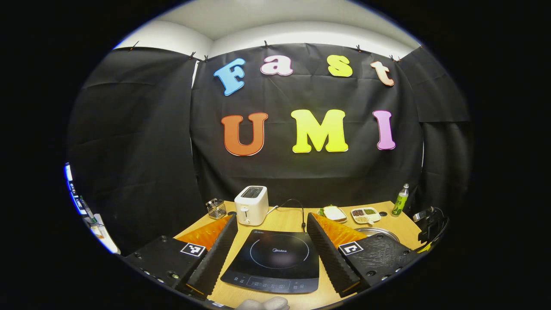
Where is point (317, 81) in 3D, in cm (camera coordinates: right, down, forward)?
(27.5, -54.7, 72.2)

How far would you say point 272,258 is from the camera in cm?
31.8

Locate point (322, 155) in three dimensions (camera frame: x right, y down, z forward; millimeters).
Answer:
(284, -10, 779)

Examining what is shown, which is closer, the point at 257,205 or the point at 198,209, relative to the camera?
the point at 257,205

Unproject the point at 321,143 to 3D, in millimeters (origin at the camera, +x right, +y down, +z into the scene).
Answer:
(280, -90, 772)

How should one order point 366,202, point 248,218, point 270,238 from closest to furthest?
point 270,238 < point 248,218 < point 366,202

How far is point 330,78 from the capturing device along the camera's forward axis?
0.706m

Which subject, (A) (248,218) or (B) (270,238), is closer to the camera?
(B) (270,238)

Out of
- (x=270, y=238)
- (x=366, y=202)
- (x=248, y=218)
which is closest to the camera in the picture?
(x=270, y=238)

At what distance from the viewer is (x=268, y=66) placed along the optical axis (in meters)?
0.741

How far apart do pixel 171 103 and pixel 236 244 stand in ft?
3.177

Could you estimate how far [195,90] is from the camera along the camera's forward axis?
31.81 inches

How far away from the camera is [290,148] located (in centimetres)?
79.7

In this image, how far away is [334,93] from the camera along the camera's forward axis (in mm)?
721

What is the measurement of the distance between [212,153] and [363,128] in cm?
99.6

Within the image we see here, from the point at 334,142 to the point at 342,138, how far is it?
0.060 metres

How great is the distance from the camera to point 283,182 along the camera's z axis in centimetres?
81.6

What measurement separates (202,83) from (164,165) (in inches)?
28.45

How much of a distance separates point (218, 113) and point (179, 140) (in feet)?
1.082

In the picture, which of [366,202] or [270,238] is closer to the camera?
[270,238]

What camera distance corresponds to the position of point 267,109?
30.90 inches

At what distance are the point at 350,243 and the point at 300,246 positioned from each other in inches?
16.32

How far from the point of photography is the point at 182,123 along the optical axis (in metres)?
0.739
